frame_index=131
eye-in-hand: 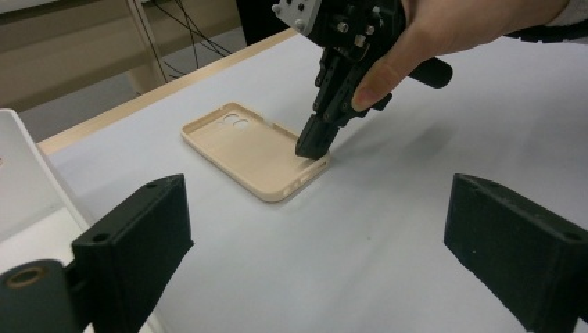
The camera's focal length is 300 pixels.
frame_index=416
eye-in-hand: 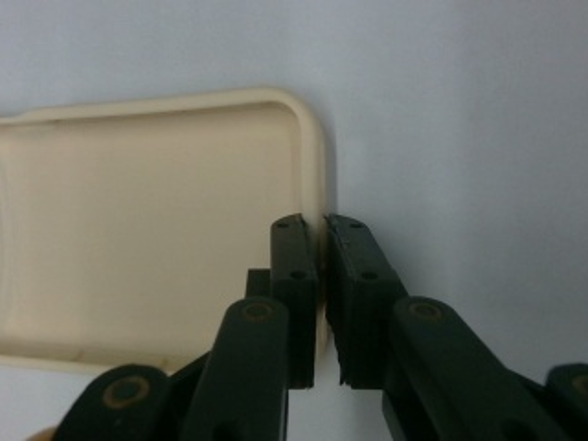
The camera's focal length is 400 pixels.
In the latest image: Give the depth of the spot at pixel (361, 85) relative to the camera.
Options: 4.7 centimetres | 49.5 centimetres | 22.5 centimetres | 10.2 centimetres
10.2 centimetres
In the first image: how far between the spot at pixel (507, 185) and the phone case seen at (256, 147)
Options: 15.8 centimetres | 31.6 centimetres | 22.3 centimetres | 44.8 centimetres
22.3 centimetres
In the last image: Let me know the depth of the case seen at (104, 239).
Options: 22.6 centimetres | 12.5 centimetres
12.5 centimetres
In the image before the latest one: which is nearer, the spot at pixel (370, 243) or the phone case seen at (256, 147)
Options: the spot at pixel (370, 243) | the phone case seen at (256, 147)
the spot at pixel (370, 243)
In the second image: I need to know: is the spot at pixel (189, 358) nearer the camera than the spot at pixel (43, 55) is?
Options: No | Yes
Yes
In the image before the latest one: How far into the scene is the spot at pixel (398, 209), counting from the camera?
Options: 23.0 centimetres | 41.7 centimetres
23.0 centimetres
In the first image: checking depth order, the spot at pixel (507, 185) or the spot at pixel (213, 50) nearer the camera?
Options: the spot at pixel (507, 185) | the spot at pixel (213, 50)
the spot at pixel (507, 185)
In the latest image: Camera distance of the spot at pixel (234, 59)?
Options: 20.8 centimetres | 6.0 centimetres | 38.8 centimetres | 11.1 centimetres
11.1 centimetres
